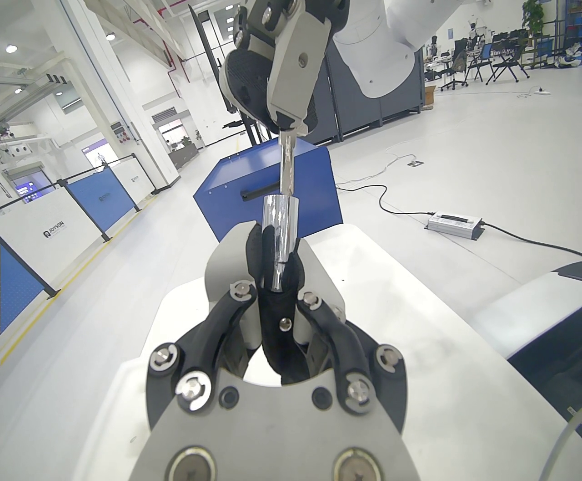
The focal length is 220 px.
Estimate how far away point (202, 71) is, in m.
6.170
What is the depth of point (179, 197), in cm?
461.8
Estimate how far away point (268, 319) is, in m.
0.105
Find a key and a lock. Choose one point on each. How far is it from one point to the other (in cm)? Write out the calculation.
Key: at (286, 168), depth ≈ 12.0 cm
Lock: at (280, 227), depth ≈ 11.3 cm
Difference in the image plane ≈ 3.3 cm
Depth difference = 12.0 − 11.3 = 0.7 cm
Straight-line distance = √(difference in the image plane² + depth difference²) = √(3.3² + 0.7²) = 3.4 cm
